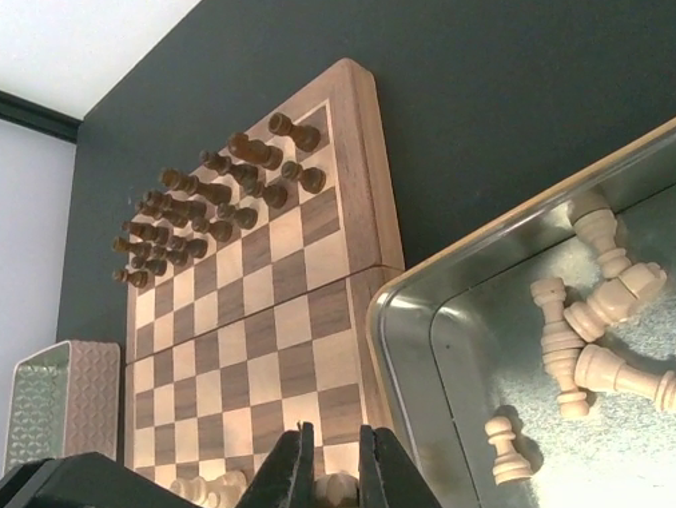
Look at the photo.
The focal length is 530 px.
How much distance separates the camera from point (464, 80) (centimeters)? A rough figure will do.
30 cm.
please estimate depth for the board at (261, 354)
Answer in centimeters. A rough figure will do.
33 cm.
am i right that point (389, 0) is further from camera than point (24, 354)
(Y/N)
N.
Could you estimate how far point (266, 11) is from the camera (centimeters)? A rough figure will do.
46 cm.
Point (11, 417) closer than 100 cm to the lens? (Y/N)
Y.
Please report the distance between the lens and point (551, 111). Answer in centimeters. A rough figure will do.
26 cm.
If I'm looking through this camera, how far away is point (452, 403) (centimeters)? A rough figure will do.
26 cm.
